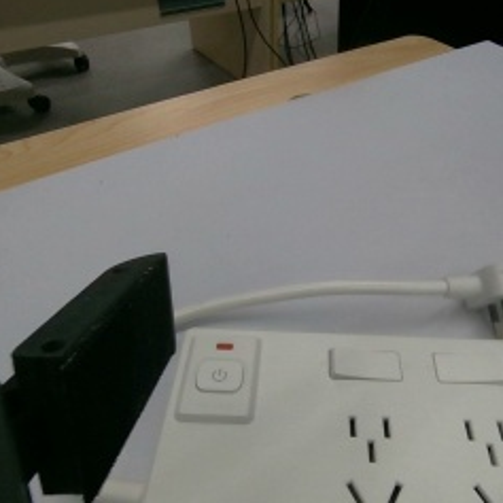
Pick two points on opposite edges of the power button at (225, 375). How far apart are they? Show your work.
Actual size ≈ 1.8 cm
Edge pixels: (196, 375), (243, 375)
Size in the image = 243 - 196 = 47 px
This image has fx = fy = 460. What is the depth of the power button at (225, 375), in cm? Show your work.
Distance = focal length × actual size / size in the image = 460 × 1.8 / 47 = 17.6 cm
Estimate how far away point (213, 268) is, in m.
0.258
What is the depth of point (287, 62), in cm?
167.6
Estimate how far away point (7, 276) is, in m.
0.245
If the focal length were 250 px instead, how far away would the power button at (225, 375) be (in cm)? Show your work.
Distance = focal length × actual size / size in the image = 250 × 1.8 / 47 = 9.6 cm
